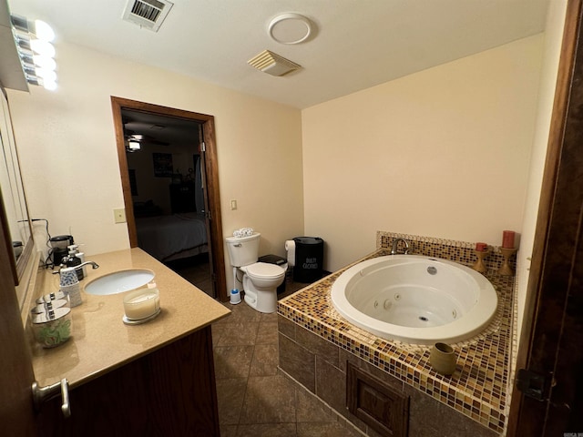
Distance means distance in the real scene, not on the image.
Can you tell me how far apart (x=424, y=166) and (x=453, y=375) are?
1.86 metres

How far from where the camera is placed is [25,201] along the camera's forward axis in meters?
1.35

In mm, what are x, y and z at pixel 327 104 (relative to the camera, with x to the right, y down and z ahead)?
(446, -1417, 2930)

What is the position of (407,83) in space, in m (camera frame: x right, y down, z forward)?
(1.13, -1.31, 2.29)

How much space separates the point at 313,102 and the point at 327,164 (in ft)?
2.55

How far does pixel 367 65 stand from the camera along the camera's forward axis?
2061mm

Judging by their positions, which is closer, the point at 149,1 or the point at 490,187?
the point at 149,1

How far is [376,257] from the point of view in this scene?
7.99ft

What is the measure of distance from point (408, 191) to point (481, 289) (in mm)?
1121

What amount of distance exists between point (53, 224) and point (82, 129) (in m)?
0.70

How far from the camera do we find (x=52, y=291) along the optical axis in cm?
118

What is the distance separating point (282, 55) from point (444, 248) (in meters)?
2.24

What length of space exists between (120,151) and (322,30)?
1746 millimetres

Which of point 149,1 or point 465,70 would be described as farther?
point 465,70

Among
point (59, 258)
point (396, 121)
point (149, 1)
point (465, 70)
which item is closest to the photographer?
point (149, 1)

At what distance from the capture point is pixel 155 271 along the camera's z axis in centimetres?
146

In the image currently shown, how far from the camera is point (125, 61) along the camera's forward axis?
185 centimetres

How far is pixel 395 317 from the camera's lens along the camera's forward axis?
6.79 ft

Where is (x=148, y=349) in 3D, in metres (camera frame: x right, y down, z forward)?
(-0.48, 0.44, 0.79)

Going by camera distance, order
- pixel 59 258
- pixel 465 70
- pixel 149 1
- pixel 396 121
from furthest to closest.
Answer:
1. pixel 396 121
2. pixel 465 70
3. pixel 59 258
4. pixel 149 1

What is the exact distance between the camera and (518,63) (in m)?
1.77

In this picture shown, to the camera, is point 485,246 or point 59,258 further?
point 485,246

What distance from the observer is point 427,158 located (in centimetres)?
228
